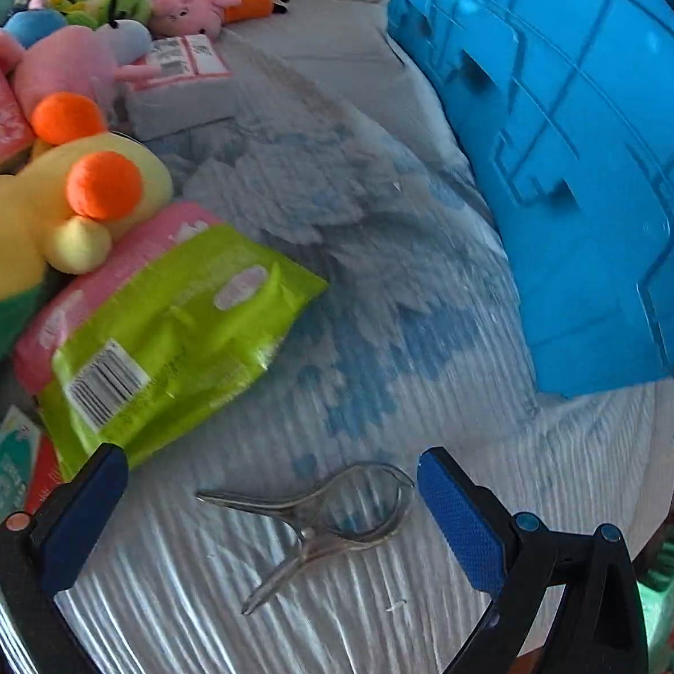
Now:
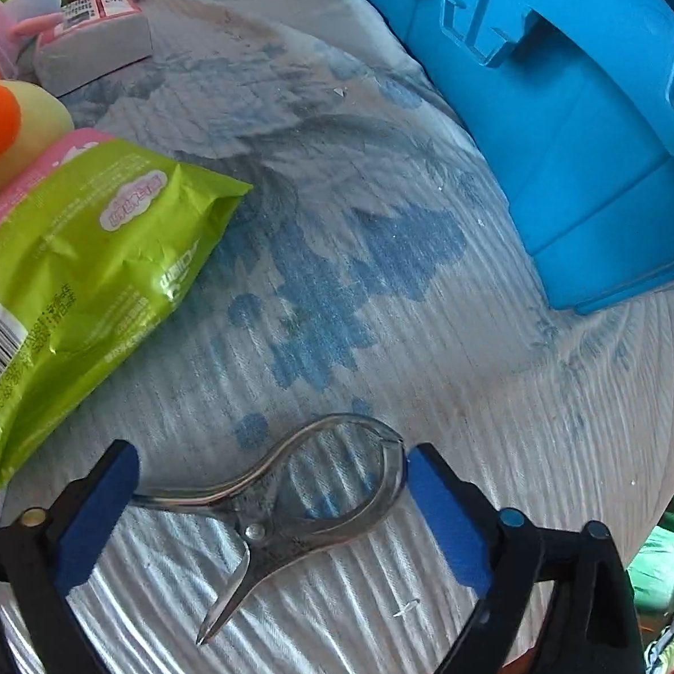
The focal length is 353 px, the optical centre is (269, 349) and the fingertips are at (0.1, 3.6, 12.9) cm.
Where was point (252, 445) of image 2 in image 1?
[304, 476]
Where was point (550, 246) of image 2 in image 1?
[547, 343]
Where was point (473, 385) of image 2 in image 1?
[465, 448]
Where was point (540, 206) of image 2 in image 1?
[545, 309]
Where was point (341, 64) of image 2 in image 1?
[402, 158]
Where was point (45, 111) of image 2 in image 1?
[157, 180]
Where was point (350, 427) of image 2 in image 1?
[374, 471]
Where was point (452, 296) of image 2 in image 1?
[460, 378]
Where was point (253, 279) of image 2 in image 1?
[317, 353]
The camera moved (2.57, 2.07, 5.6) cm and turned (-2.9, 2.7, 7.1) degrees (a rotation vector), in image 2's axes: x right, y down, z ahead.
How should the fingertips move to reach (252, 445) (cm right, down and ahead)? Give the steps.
Match in image 1: (304, 476)
Lens distortion: too large to triangulate
Estimated depth: about 13.7 cm
Right of the camera = (x - centre x) * depth / focal length = (252 - 269) * 13.7 / 353 = -0.7 cm
Down from the camera = (y - centre y) * depth / focal length = (445 - 349) * 13.7 / 353 = 3.7 cm
From the fingertips = (right, down, depth) - fingertips = (-0.7, 3.7, 13.7) - (0.1, 3.6, 12.9) = (-0.8, 0.1, 0.8) cm
Between the fingers? maybe
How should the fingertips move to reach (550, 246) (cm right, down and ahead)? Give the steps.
Match in image 1: (547, 343)
Lens distortion: too large to triangulate
Estimated depth: about 14.9 cm
Right of the camera: about 16.3 cm
Down from the camera: about -6.0 cm
From the fingertips = (right, down, depth) - fingertips = (16.3, -6.0, 14.9) - (0.1, 3.6, 12.9) = (16.2, -9.6, 2.0) cm
Between the fingers? no
